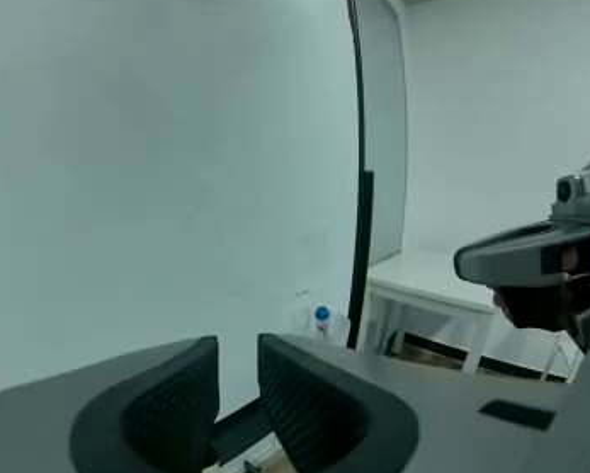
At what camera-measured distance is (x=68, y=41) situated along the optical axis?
0.328 feet

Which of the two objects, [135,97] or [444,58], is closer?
[135,97]

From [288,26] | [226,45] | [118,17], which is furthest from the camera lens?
[288,26]

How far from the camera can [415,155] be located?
5.475ft

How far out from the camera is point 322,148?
35.7 centimetres

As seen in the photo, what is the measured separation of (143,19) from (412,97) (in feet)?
6.29

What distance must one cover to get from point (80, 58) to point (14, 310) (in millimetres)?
182

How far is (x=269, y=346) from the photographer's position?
94mm

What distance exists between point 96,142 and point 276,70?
0.707 ft

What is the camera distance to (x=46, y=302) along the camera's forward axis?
12.2 cm

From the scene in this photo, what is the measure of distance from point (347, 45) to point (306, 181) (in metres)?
0.28

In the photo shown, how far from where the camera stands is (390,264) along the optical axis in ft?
4.50

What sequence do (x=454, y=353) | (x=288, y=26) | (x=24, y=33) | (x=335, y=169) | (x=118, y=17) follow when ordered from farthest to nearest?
(x=454, y=353) > (x=335, y=169) > (x=288, y=26) > (x=118, y=17) > (x=24, y=33)

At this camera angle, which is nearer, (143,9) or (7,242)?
(7,242)

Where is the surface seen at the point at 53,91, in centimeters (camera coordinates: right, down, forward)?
(-15.0, -9.4, 10.2)

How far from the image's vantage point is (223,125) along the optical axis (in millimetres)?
218

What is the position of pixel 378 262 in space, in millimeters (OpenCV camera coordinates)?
(442, 140, 1385)

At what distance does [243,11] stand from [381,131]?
1.18 meters

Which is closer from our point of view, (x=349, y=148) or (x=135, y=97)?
(x=135, y=97)

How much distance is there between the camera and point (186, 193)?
199 millimetres

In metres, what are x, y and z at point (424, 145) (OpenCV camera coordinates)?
(0.877, -0.581, 1.636)

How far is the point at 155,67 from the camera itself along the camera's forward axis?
0.15m

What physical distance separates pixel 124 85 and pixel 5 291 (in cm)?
16.9
